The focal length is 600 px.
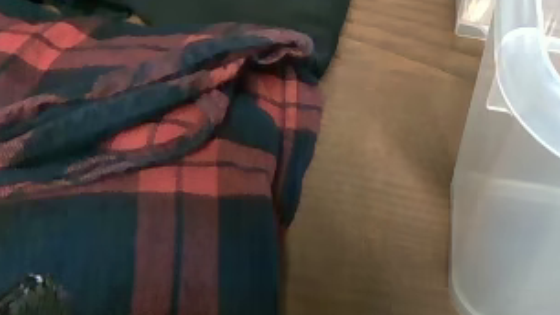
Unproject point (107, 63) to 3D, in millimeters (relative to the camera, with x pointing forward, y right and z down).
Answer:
(250, -71, -39)

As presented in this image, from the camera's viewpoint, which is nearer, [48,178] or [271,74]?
[48,178]

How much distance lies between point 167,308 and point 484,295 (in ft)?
0.36

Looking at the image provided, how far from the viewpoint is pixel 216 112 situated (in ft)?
0.78

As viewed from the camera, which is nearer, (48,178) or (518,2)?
(518,2)

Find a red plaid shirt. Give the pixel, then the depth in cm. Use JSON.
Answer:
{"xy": [21, 163], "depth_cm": 21.9}

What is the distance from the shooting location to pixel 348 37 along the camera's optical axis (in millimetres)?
326

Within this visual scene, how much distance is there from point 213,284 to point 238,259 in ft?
0.04

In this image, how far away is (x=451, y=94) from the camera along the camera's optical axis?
0.30 m

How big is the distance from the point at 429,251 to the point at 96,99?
0.15m

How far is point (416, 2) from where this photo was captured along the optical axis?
0.35m

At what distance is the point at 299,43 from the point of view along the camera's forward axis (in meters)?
0.25

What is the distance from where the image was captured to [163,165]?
0.23 meters

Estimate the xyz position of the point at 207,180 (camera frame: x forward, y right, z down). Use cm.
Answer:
(22.6, -2.6, 0.8)

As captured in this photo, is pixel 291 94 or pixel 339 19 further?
pixel 339 19

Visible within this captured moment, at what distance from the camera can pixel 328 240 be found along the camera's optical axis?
25.2 cm

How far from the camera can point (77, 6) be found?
30.0cm

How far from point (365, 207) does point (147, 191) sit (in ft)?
0.31
